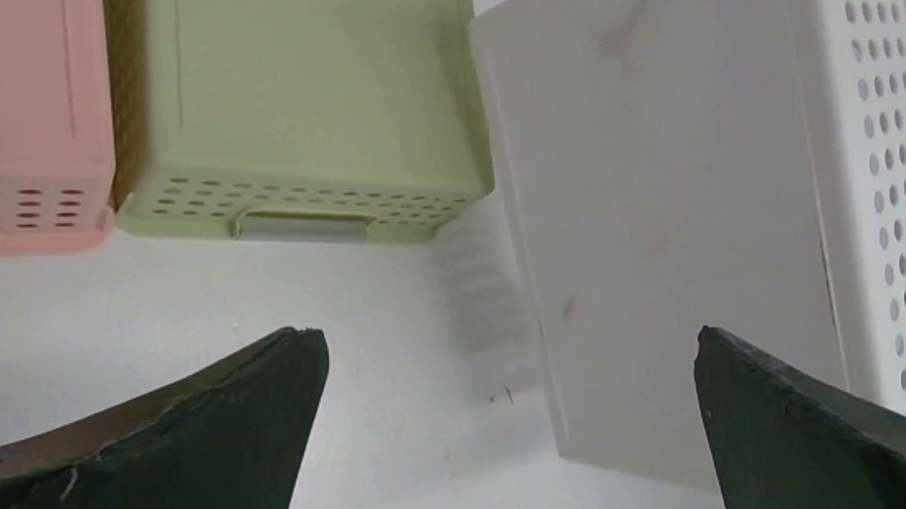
how far forward along the approach axis is the large container at (42, 78) relative to the finger tips
In cm, please. Round it. Tell me briefly. -> That'd be 14 cm.
left shift needed to align gripper with the large container at (42, 78)? Answer yes or no. -> yes
